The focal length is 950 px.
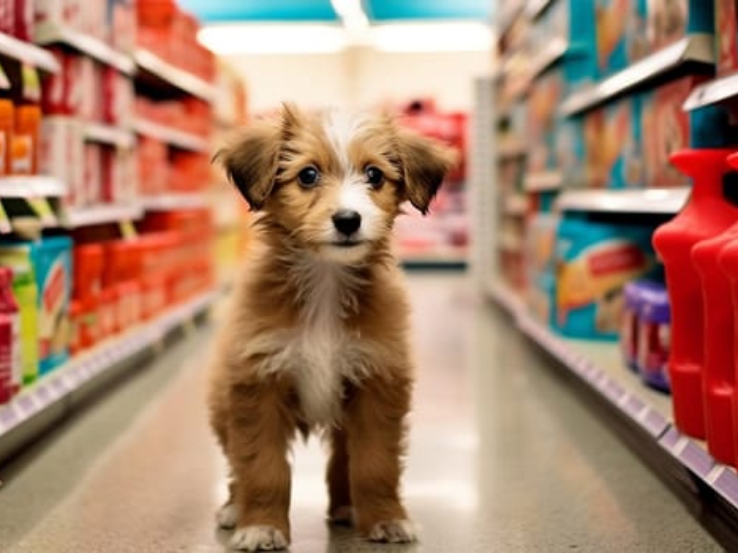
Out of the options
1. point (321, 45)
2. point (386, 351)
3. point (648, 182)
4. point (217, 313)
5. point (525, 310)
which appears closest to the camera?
point (386, 351)

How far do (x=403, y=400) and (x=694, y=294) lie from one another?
0.85 m

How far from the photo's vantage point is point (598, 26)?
4.21 m

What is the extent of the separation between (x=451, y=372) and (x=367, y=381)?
244 centimetres

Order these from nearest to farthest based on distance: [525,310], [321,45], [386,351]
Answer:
[386,351], [525,310], [321,45]

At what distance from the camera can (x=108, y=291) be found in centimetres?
414

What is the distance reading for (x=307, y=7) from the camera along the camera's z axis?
10866 millimetres

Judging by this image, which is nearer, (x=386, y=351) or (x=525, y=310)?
(x=386, y=351)

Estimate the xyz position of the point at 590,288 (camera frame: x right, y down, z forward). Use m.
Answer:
(0.91, 0.05, 3.96)

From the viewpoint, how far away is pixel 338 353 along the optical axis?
2099 mm

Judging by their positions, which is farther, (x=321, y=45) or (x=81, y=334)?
(x=321, y=45)

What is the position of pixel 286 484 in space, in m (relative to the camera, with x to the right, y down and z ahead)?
(-0.18, 0.46, 2.10)

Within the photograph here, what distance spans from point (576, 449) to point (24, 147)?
2061 millimetres

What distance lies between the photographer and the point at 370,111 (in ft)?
7.15

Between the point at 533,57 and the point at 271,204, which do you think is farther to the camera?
the point at 533,57

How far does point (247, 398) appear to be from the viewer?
2075 mm

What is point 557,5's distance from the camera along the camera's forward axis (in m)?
4.96

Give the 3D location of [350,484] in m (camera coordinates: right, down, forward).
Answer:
(-0.05, 0.49, 2.26)

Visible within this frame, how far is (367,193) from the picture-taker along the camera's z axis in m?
2.02

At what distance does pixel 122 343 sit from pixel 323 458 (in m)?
1.44

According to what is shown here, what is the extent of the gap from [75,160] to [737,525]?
2699 millimetres

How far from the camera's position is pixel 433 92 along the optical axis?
1267 centimetres

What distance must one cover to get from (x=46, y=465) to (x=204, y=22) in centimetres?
1020
